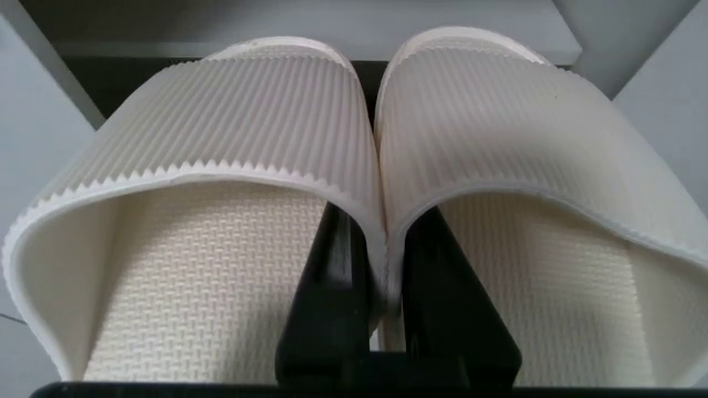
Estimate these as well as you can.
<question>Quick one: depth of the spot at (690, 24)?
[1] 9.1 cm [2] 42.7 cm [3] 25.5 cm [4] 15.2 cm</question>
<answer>4</answer>
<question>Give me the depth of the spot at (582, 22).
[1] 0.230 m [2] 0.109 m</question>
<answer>1</answer>
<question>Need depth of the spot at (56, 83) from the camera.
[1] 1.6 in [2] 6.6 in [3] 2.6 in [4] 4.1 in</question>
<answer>2</answer>
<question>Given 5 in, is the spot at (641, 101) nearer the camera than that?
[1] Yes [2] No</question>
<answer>2</answer>
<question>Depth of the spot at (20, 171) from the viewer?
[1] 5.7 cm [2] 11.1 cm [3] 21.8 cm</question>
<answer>3</answer>
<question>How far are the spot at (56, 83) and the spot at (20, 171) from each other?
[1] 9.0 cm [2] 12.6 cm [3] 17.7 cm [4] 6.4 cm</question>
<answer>1</answer>
